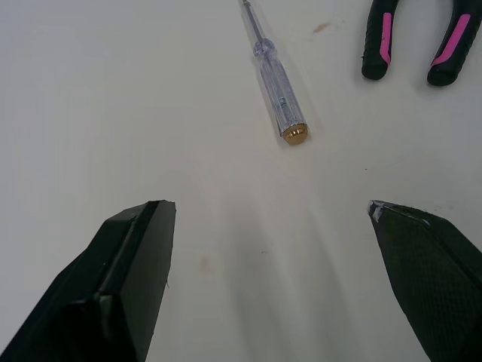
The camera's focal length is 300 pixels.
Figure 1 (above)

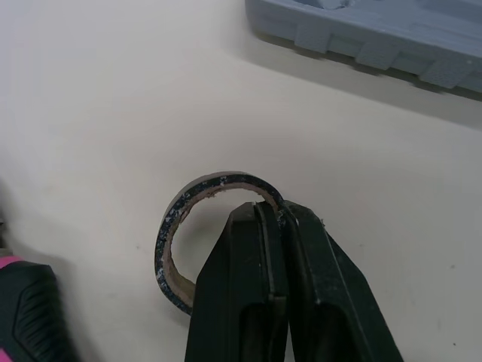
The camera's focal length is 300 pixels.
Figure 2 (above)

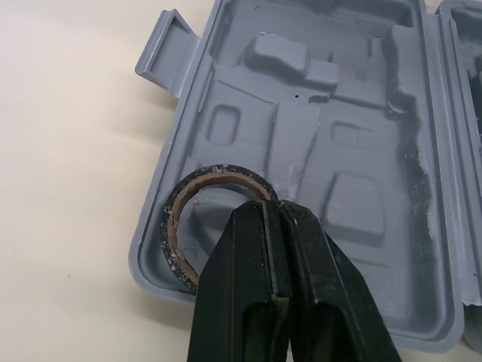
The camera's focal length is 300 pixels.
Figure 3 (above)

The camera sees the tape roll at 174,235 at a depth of 4 inches.
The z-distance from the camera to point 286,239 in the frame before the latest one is 3 inches.
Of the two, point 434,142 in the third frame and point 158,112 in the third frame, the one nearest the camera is point 434,142 in the third frame.
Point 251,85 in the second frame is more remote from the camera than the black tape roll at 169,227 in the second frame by 2 inches.
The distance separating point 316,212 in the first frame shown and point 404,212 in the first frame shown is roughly 3 inches.
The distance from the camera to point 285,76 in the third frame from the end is 7 inches.
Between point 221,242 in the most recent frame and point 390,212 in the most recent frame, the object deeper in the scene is point 390,212 in the most recent frame.
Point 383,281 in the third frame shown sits 5 inches from the camera.
